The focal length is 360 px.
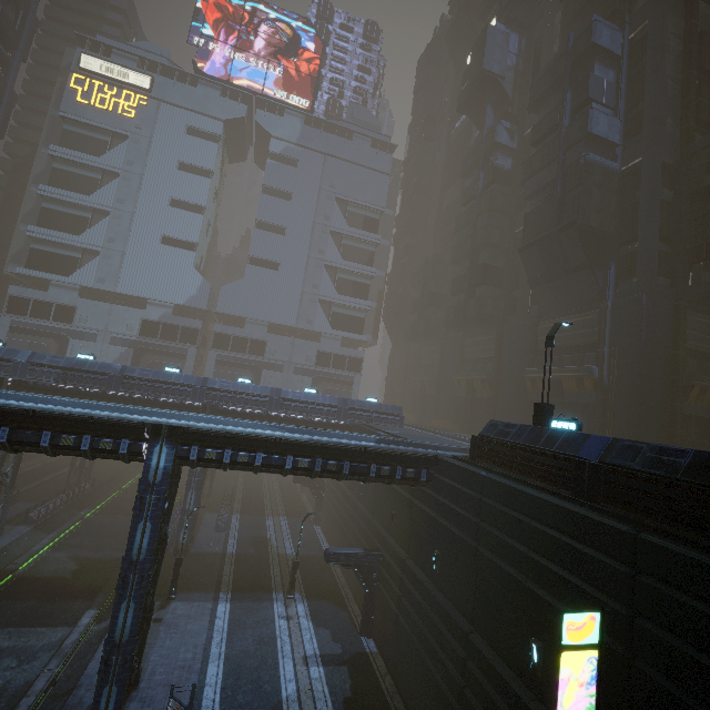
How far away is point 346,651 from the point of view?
792 inches

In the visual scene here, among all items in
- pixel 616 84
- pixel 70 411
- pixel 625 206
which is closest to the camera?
pixel 70 411

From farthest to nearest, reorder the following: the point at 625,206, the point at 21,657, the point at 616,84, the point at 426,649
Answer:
the point at 616,84
the point at 625,206
the point at 21,657
the point at 426,649

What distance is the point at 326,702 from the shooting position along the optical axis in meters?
16.6

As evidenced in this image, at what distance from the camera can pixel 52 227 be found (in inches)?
1941

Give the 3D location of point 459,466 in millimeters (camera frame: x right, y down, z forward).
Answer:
(4734, 5035, 16031)

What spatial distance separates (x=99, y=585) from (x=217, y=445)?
19.0 metres

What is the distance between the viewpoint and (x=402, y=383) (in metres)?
60.7

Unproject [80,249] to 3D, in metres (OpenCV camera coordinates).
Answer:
(-38.67, -14.92, 50.00)

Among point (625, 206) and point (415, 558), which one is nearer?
point (415, 558)

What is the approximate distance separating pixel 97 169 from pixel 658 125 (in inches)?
2582

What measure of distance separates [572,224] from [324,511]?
35.5 meters

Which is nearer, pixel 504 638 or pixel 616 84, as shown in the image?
pixel 504 638

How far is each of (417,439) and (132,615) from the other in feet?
53.9

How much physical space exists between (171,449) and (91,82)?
64686 millimetres

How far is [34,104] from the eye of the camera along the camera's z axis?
61.9 m

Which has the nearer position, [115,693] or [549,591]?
[549,591]

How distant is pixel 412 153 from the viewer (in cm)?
6756

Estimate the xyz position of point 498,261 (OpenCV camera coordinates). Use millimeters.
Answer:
(15935, -10397, 39375)

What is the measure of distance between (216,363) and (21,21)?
53.0m

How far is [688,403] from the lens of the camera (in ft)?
77.5

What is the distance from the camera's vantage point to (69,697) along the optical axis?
15.3m

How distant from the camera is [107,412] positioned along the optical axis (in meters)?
14.5
